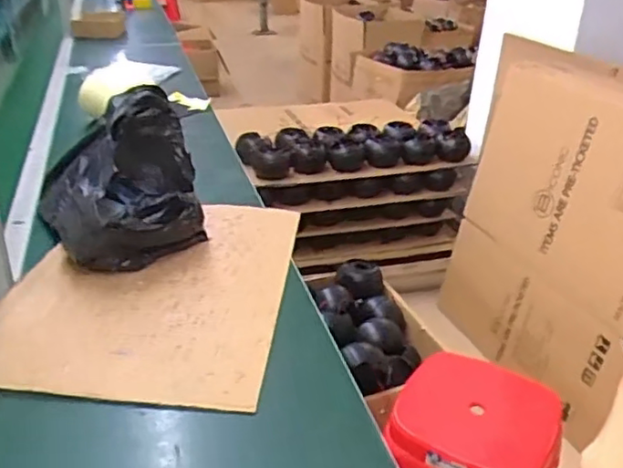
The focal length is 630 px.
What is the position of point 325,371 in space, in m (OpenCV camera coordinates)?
(0.016, 0.162, 0.742)

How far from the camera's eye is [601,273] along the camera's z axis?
4.992 ft

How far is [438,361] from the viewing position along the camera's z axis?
1.20 meters

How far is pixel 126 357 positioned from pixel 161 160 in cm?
50.6

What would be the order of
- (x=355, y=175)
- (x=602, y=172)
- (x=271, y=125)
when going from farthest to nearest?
(x=271, y=125) → (x=355, y=175) → (x=602, y=172)

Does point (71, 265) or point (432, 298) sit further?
point (432, 298)

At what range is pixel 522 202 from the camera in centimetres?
169.8

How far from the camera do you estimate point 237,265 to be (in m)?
0.94

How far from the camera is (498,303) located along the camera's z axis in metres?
1.85

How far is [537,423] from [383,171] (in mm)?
1156

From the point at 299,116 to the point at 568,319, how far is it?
1368 millimetres

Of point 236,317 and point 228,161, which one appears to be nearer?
point 236,317

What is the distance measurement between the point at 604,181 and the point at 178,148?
3.279ft

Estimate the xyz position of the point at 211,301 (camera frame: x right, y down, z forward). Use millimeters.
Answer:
(-137, 92, 860)

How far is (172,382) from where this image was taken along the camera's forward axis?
710 millimetres

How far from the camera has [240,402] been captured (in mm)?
691

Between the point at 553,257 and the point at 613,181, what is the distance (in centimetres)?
26.8

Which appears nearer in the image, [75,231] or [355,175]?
[75,231]

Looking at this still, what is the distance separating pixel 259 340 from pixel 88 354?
0.20 metres

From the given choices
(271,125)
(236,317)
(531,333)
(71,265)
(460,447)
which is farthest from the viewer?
(271,125)

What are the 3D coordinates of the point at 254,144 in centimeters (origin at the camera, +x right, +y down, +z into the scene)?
(-17.8, -28.1, 198.2)

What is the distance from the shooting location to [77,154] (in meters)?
1.08

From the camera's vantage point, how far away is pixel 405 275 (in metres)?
2.12
